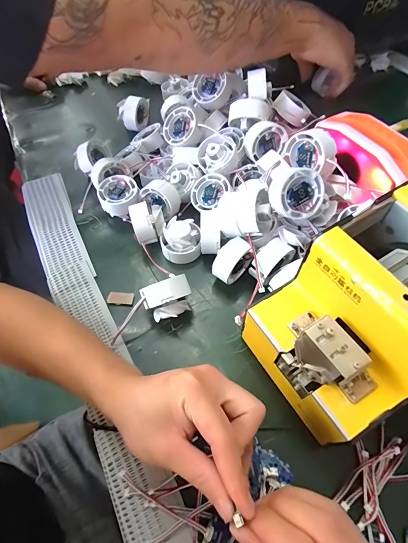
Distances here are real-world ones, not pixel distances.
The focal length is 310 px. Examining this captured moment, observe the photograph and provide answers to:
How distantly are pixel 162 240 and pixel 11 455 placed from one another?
373 millimetres

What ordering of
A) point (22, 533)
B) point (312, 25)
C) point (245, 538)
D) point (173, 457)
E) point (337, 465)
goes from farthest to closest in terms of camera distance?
point (312, 25) → point (22, 533) → point (337, 465) → point (173, 457) → point (245, 538)

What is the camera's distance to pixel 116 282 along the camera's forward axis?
1.261 ft

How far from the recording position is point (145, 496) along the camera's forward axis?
0.271 m

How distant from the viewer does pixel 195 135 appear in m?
0.433

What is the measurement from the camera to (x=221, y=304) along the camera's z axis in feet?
1.229

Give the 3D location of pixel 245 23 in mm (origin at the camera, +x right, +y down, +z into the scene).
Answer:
(49, -301, 377)

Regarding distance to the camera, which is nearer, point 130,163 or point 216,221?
point 216,221

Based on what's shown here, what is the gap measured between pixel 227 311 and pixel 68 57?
1.104ft

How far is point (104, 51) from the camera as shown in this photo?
342mm

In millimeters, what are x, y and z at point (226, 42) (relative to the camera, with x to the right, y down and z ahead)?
(27, -282, 380)

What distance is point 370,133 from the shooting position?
402 millimetres

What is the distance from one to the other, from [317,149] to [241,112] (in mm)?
131

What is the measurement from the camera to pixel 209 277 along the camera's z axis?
39.5 cm

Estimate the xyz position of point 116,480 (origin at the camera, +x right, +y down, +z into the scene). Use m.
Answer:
(-0.079, 0.187, 0.279)

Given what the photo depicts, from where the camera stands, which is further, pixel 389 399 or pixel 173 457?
pixel 389 399

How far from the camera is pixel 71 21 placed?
0.304 metres

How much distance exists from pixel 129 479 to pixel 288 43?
1.805ft

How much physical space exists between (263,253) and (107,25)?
0.975 feet

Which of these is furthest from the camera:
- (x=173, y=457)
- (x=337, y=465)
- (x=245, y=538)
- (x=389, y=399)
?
(x=337, y=465)

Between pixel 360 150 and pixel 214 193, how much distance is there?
185 mm

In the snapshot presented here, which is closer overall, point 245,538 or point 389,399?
point 245,538

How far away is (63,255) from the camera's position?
1.341 ft
